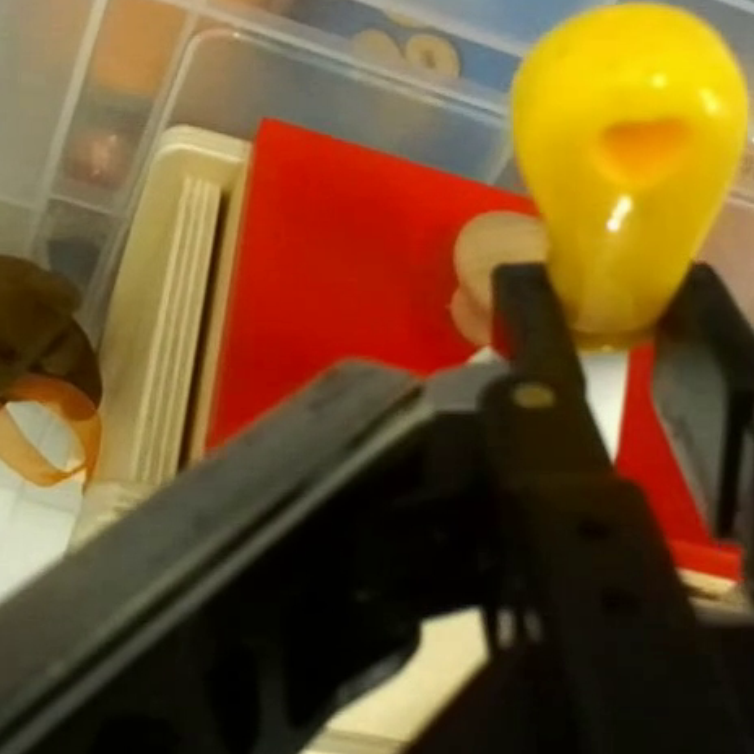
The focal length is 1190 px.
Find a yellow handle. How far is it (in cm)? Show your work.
Pixel: (629, 93)
Edges: (535, 200), (744, 140)
Size in the image = √((744 − 535)² + (200 − 140)²) = 217 px
Actual size ≈ 2.9 cm
Depth = focal length × actual size / size in the image = 1190 × 2.9 / 217 = 15.9 cm
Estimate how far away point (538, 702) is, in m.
0.08
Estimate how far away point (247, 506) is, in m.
0.10
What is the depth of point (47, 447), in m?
0.34
